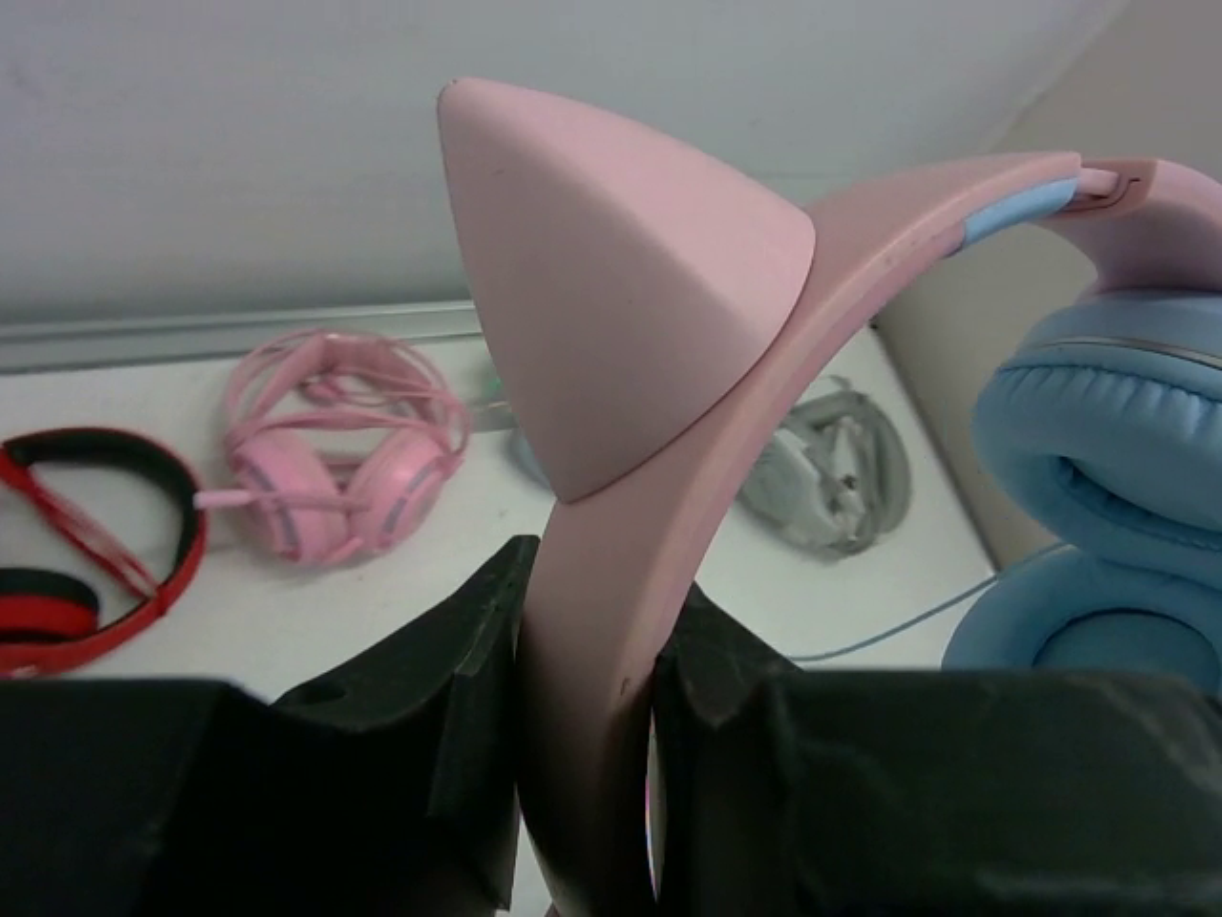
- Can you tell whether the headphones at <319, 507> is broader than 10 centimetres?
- yes
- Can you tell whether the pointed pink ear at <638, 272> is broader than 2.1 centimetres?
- yes
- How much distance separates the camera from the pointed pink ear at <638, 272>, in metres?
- From where the picture was taken, the pointed pink ear at <638, 272> is about 0.083 metres away.
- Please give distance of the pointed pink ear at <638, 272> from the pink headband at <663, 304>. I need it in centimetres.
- Between the pointed pink ear at <638, 272> and the pink headband at <663, 304>, the distance is 0.5 centimetres.
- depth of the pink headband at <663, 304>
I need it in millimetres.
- The range from the camera to the pink headband at <663, 304> is 83 millimetres.
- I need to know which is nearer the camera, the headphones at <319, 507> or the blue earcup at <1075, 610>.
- Between the blue earcup at <1075, 610> and the headphones at <319, 507>, the nearer to the camera turns out to be the blue earcup.
